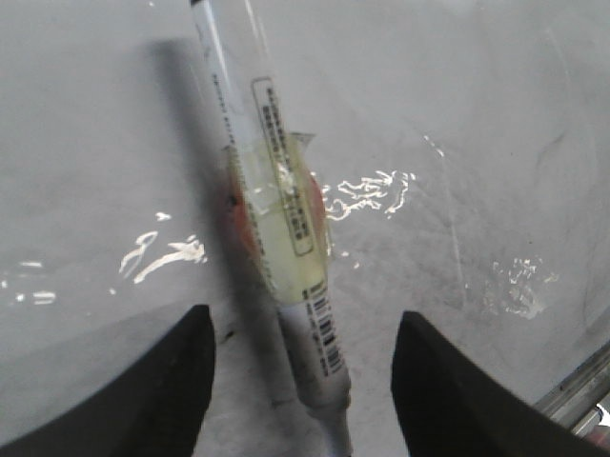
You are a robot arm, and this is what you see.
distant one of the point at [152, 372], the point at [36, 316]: The point at [36, 316].
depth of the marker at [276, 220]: 0.110 metres.
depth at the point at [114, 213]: 0.117 metres.
